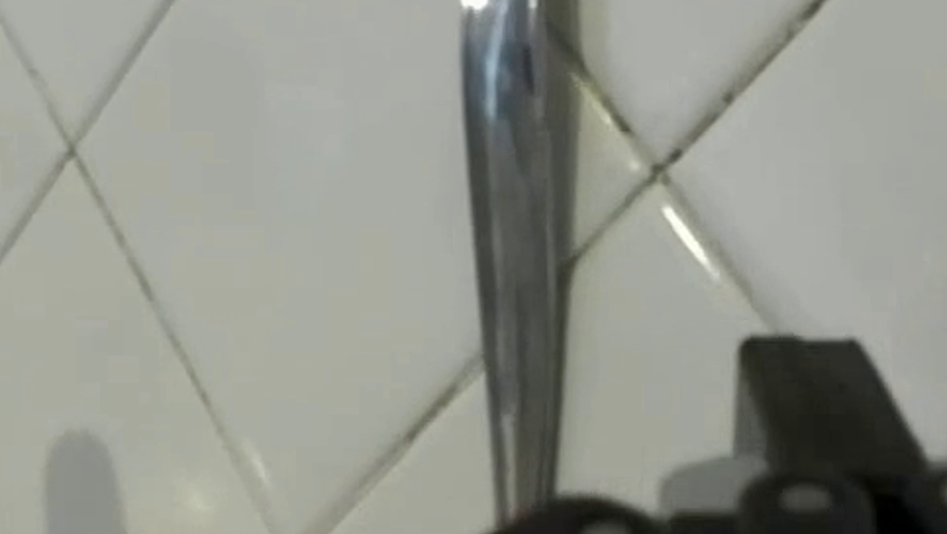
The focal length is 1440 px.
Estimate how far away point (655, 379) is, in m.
0.227
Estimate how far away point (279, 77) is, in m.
0.279
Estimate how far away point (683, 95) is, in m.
0.223
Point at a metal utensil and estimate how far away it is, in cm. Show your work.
Position in the image: (512, 214)
Opposite edges: (473, 212), (569, 211)
Span in pixels = √((569 − 473)² + (212 − 211)²) = 96 px
True span ≈ 1.6 cm
Distance from the camera = focal length × true span ÷ span in pixels = 1440 × 1.6 ÷ 96 = 24.0 cm
